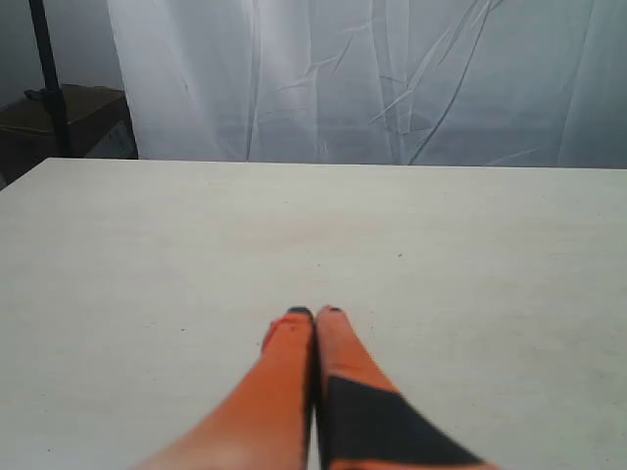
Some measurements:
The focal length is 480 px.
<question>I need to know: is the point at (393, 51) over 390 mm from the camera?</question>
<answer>yes</answer>
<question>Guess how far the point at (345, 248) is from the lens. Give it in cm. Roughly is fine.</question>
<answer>48 cm</answer>
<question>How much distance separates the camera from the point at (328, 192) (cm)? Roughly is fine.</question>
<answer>59 cm</answer>
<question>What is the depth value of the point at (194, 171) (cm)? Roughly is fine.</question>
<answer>65 cm</answer>
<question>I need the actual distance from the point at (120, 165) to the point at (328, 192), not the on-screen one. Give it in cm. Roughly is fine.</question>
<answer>29 cm</answer>
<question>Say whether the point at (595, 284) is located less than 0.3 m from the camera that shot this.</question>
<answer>no</answer>
